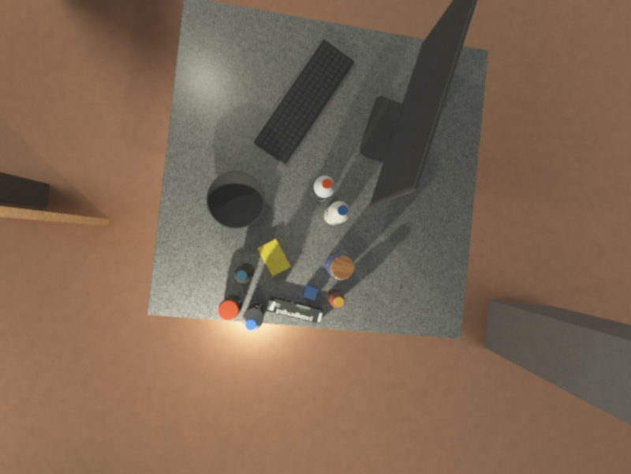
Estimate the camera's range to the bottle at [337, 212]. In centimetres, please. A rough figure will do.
About 95cm from the camera.

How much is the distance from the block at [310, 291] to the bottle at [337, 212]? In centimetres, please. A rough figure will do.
roughly 29cm

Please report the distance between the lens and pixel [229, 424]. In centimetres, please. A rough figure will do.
Roughly 185cm from the viewpoint.

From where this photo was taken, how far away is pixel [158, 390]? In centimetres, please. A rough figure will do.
Maybe 182cm.

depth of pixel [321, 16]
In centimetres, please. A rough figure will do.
About 194cm.

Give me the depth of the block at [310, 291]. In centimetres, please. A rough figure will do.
I'd say 106cm.

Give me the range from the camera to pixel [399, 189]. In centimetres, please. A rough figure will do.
About 78cm.

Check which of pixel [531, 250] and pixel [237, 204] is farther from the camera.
It's pixel [531, 250].

